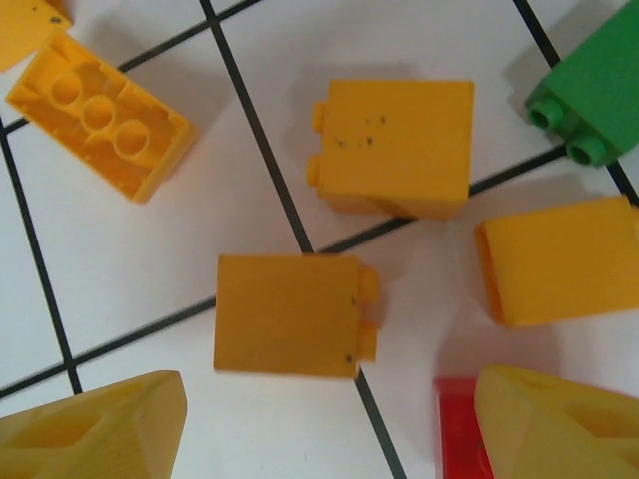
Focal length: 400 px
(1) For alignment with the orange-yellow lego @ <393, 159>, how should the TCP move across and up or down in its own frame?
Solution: 1.7 centimetres to the right and 4.6 centimetres up, then it's aligned.
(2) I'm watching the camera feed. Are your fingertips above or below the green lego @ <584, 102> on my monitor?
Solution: In the frame, the fingertips are below the green lego @ <584, 102>.
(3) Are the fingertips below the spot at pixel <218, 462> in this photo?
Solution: No.
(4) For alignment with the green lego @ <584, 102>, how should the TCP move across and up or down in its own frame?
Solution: 7.4 centimetres to the right and 5.9 centimetres up, then it's aligned.
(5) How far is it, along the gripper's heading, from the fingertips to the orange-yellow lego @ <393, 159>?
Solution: Something like 3.4 centimetres.
